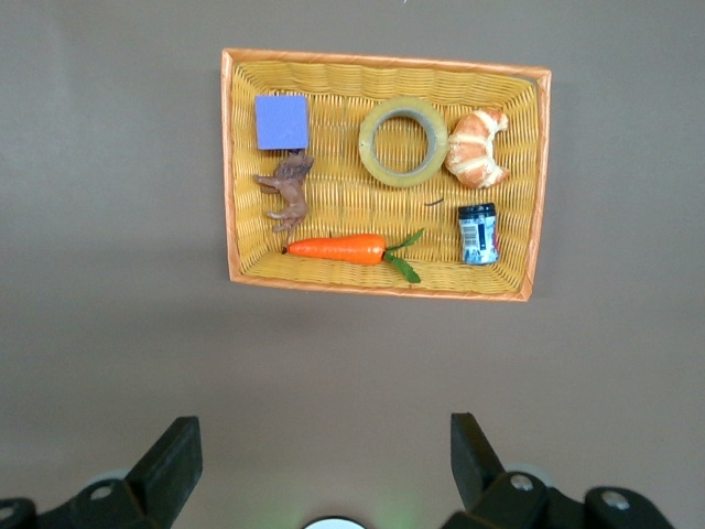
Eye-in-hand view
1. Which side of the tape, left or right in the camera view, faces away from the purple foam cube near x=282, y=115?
right
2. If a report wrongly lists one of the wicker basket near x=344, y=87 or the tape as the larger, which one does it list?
the tape
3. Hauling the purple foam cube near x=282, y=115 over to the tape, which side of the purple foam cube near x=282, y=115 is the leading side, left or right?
right
